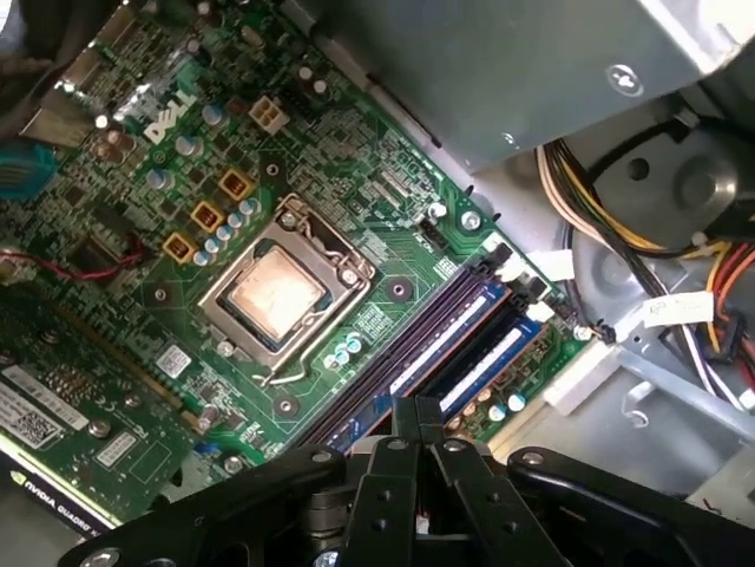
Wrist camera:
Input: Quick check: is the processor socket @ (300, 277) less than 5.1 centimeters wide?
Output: No
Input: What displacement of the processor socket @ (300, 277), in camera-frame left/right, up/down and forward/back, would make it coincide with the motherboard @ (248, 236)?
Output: Left 2.2 centimeters, up 1.7 centimeters, back 0.1 centimeters
